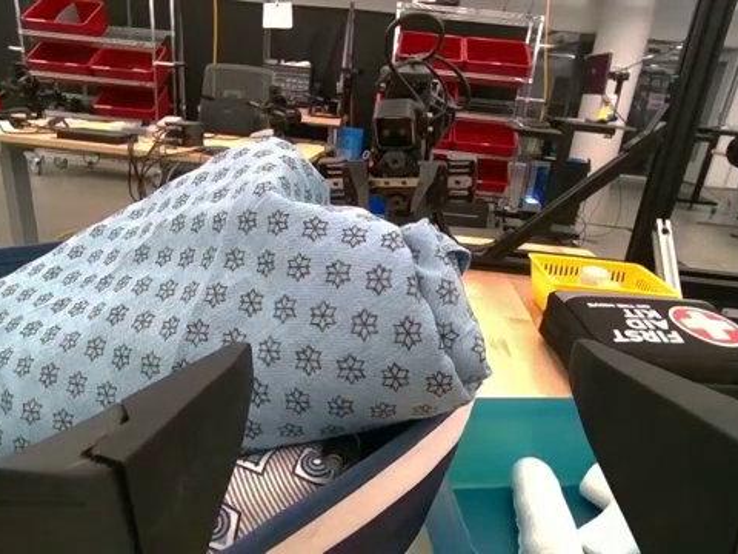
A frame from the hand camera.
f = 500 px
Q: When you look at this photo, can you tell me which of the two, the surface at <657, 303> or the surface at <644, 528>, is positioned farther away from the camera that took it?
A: surface at <657, 303>
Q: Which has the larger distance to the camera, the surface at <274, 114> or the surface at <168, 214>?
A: surface at <274, 114>
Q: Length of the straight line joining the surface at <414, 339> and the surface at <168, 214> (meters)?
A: 0.127
